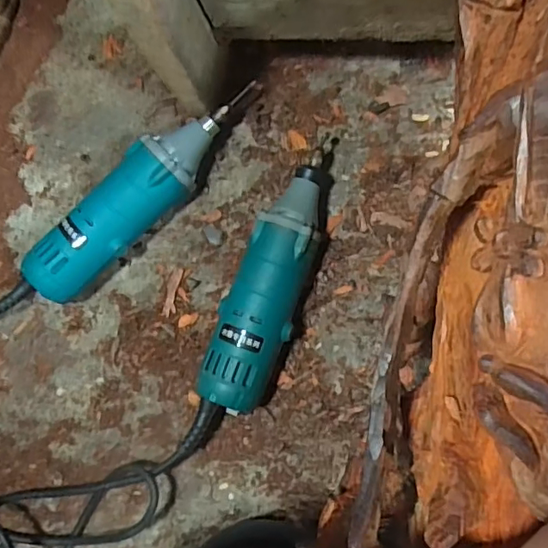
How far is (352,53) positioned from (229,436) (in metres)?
0.344

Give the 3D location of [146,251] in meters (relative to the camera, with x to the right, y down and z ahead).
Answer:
(-0.109, -0.020, 0.472)

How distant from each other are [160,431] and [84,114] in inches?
11.22

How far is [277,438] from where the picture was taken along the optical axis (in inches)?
17.67

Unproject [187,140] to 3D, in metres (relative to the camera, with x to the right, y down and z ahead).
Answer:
(-0.069, -0.106, 0.437)

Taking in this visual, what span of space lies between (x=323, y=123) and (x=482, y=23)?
0.817ft

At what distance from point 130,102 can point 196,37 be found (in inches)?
4.92

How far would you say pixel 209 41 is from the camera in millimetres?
421

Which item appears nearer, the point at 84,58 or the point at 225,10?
the point at 225,10

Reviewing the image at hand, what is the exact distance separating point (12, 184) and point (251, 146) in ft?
0.708

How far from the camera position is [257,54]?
0.479 meters

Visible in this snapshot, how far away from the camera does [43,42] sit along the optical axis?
0.502 meters

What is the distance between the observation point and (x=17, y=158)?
1.606 ft

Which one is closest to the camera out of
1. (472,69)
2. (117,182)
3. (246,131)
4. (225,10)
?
(472,69)

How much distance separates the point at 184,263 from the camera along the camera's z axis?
46.8 centimetres

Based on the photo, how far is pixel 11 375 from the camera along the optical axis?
47.3 cm

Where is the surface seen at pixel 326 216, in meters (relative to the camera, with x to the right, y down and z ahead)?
(0.044, -0.048, 0.462)

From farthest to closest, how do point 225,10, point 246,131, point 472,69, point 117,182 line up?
point 246,131
point 117,182
point 225,10
point 472,69

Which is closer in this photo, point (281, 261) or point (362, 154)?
point (281, 261)

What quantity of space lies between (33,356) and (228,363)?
7.29 inches

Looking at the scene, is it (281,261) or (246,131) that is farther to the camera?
(246,131)

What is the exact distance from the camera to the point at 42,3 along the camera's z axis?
498 mm

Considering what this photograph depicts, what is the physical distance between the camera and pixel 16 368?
0.472 metres
